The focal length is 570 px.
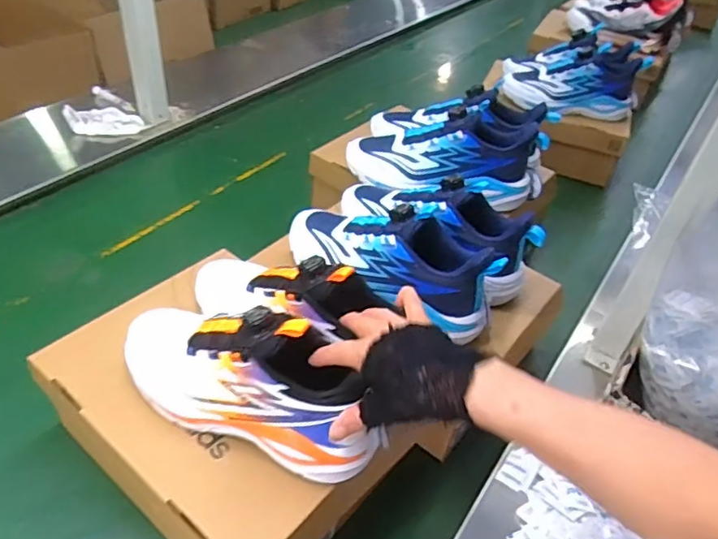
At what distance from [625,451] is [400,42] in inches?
59.78

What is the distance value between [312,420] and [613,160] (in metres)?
0.89

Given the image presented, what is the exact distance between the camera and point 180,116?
44.77 inches

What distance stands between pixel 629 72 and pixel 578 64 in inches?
3.61

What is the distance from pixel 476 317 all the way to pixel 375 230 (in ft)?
0.47

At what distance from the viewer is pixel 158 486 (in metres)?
0.48

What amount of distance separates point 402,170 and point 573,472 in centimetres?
53.9

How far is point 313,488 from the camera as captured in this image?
1.608 ft

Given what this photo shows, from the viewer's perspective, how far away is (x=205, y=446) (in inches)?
20.08

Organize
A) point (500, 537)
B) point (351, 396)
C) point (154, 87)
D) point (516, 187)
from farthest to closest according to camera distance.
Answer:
point (154, 87) > point (516, 187) > point (500, 537) > point (351, 396)

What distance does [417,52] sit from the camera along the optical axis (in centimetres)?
155.9

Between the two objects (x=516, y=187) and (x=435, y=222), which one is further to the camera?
(x=516, y=187)

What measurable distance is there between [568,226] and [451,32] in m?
0.86

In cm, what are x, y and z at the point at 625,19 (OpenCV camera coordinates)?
(64.5, -60.8, 139.2)

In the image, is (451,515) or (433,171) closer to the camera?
(451,515)

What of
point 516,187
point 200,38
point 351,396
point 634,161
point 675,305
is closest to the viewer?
point 351,396

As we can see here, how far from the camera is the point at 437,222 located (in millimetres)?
636

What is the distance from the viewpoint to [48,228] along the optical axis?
3.030 feet

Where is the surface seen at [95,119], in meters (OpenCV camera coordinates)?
(-0.489, -0.278, 1.053)

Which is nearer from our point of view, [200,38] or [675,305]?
[675,305]

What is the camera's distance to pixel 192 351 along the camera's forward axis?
1.650ft

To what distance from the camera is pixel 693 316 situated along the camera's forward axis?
626mm

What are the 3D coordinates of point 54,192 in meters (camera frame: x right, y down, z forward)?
(-0.504, -0.127, 0.940)
